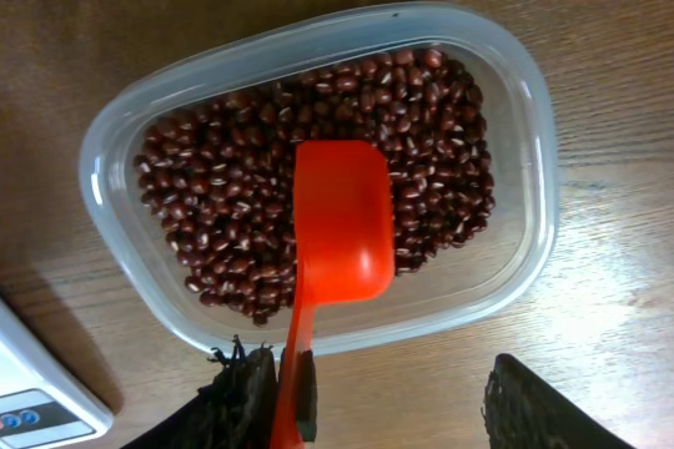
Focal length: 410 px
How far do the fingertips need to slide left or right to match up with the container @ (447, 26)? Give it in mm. right: 17 millimetres
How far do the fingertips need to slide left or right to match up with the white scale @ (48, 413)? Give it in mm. left: 224 millimetres
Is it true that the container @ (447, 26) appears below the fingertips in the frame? no
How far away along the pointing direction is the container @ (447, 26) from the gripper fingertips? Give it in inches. approx. 2.3 inches
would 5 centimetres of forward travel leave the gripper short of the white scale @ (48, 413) yes
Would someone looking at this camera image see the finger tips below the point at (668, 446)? no
